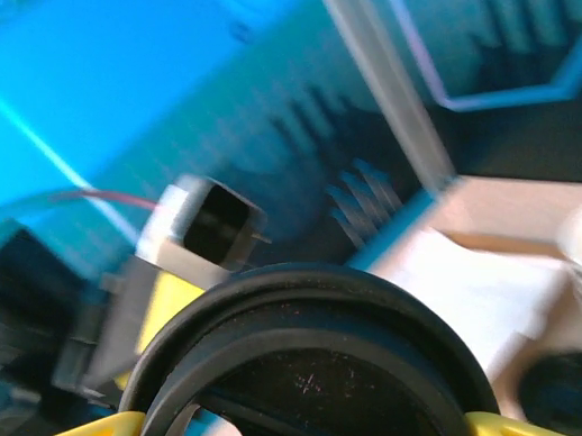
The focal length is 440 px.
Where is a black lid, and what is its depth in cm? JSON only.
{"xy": [310, 416], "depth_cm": 8.4}
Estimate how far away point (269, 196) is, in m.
0.747
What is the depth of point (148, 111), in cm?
63.7
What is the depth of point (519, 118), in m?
0.640
